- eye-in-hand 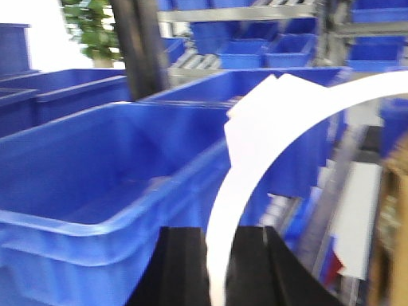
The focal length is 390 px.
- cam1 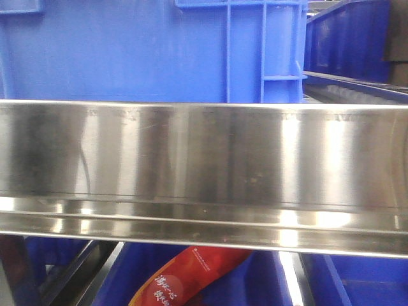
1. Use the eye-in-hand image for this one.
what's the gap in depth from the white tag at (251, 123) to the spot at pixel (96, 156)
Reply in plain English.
The gap is 55.2 cm.
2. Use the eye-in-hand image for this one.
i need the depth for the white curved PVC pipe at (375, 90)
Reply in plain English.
About 10.8 cm.
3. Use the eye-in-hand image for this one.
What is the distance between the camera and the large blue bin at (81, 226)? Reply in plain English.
About 29.7 cm.
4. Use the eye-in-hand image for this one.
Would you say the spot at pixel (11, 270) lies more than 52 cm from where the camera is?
No.
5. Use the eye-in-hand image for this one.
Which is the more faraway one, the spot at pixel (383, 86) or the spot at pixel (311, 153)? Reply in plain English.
The spot at pixel (311, 153) is the more distant one.
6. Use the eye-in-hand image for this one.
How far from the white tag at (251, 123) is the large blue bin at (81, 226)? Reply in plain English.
I'd say 21.4 cm.
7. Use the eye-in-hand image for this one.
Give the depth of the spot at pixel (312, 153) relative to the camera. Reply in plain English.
63.5 cm from the camera.
